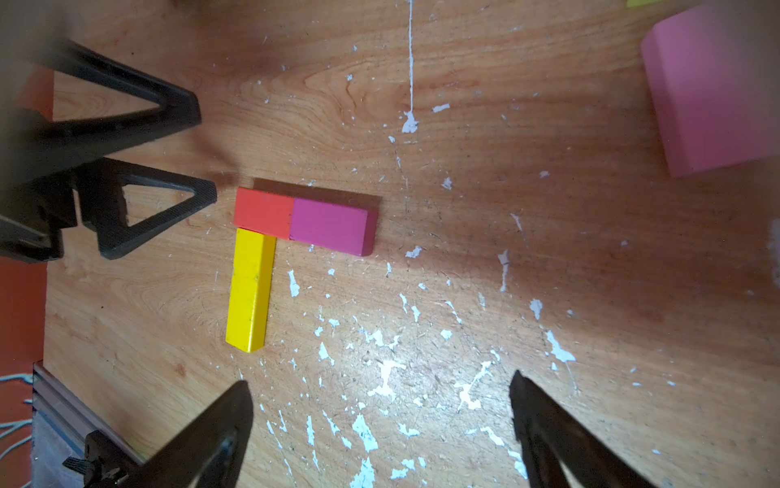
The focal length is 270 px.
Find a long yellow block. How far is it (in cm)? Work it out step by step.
Pixel: (256, 246)
Endpoints: (243, 350), (256, 233)
Apparent size = sqrt((256 - 243)**2 + (350 - 233)**2) = 118 px
True size ~ 9.0 cm
Distance = focal length * true size / apparent size = 270 * 9.0 / 118 = 20.6 cm
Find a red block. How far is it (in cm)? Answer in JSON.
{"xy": [264, 210], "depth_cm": 21.1}
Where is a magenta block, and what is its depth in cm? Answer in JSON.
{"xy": [339, 227], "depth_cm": 18.2}
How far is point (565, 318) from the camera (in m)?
0.143
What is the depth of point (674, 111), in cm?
11.4
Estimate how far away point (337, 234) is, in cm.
18.3
